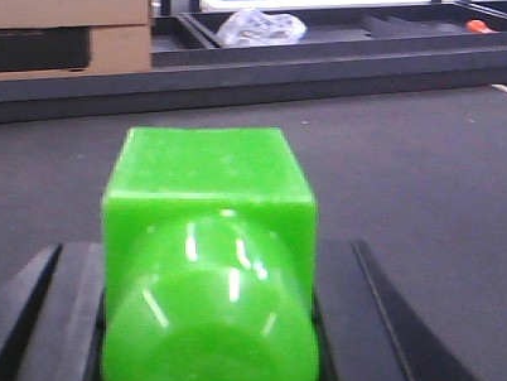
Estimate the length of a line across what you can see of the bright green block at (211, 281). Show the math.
Real span ≈ 3.0 cm
Endpoints: (106, 281), (312, 281)
Span in pixels = 312 - 106 = 206 px
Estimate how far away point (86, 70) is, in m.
1.068
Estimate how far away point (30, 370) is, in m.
0.084
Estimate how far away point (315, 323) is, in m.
0.090
